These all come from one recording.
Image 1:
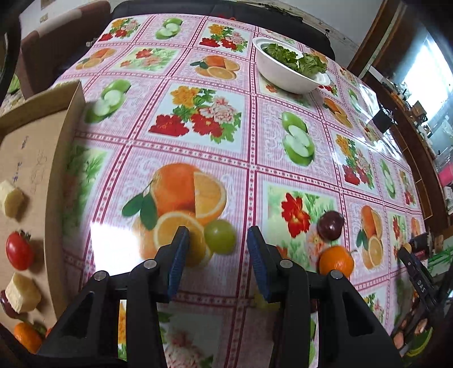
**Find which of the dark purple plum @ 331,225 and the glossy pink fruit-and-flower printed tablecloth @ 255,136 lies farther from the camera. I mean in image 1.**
the glossy pink fruit-and-flower printed tablecloth

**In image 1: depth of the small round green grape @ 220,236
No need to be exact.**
~13 centimeters

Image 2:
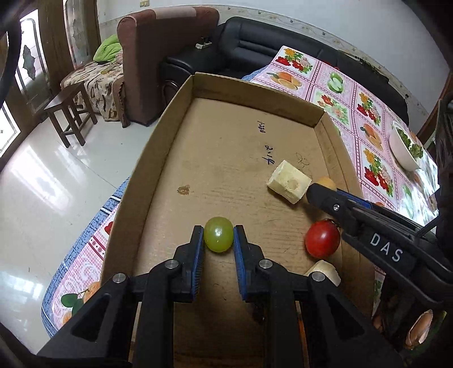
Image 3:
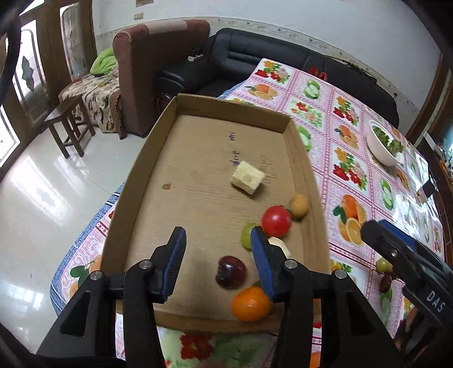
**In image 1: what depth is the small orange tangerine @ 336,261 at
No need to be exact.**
~11 centimeters

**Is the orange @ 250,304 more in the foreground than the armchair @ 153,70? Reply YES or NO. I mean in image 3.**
YES

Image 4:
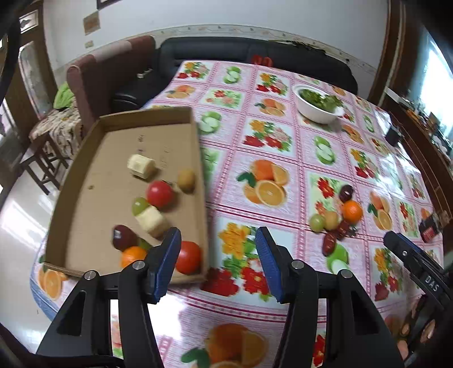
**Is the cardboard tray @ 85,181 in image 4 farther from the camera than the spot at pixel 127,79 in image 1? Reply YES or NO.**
YES

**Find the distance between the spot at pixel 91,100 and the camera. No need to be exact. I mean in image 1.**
~17 centimeters

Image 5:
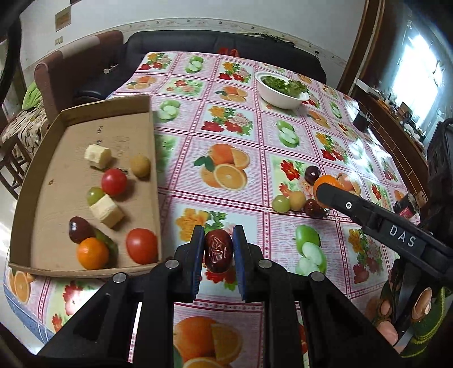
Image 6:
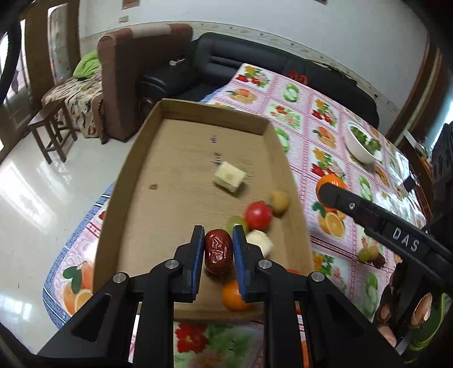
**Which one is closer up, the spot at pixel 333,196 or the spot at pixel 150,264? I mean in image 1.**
the spot at pixel 150,264

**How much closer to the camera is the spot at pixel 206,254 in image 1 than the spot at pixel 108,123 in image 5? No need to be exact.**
14 centimeters

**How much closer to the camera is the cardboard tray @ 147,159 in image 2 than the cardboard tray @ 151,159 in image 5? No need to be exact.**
7 centimeters

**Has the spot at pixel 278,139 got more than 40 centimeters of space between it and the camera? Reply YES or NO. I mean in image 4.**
NO

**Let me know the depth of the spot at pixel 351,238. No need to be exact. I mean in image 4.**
~20 centimeters

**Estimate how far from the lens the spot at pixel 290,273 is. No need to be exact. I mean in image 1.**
~7 centimeters

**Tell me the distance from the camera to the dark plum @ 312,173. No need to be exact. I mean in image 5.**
~24 centimeters

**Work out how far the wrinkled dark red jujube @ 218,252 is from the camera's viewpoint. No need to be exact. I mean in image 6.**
~11 centimeters

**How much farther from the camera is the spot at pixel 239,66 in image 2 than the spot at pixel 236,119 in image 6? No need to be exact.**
87 centimeters

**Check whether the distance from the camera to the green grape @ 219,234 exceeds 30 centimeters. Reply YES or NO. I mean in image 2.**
NO

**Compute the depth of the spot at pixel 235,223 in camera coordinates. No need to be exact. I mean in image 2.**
~14 centimeters

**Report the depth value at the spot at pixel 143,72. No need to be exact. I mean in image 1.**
~20 centimeters

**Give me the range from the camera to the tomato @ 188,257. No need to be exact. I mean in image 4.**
~16 centimeters

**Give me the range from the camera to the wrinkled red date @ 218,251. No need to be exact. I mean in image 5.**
~11 centimeters

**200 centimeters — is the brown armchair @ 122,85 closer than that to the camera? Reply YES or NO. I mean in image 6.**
YES

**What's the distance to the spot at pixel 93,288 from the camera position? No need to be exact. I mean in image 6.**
~10 centimeters

